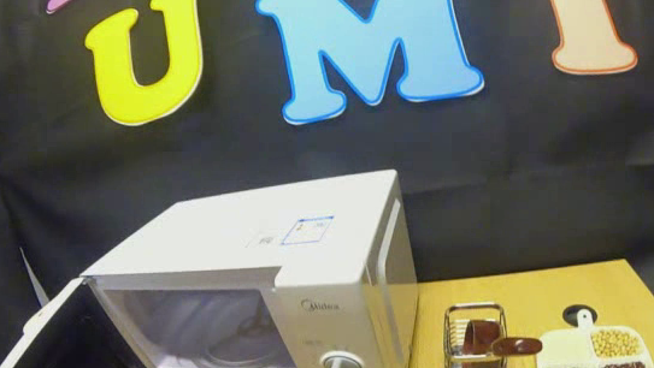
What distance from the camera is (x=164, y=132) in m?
0.675

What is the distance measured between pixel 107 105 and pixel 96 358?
53.9cm

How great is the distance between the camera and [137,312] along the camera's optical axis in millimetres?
474

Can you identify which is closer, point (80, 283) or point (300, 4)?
point (80, 283)

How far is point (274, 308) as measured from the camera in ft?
1.071

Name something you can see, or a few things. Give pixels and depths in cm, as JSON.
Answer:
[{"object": "open Midea microwave", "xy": [278, 310], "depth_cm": 32.4}]

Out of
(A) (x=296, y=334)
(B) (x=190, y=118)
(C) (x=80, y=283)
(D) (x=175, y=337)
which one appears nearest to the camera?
(A) (x=296, y=334)

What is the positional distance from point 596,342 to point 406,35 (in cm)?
56.5

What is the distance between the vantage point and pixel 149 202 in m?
0.717

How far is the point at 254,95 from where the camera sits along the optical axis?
0.625m

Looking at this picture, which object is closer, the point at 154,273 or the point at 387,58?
the point at 154,273

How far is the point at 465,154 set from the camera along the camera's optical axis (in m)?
0.571

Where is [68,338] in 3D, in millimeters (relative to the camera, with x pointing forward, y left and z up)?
(365, 335, -195)

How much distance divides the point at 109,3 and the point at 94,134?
0.324 metres

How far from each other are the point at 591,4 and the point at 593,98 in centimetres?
19.4

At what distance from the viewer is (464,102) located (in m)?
0.555

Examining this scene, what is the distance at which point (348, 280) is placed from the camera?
29.3 centimetres

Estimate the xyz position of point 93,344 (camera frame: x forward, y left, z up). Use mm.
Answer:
(402, 322, -220)
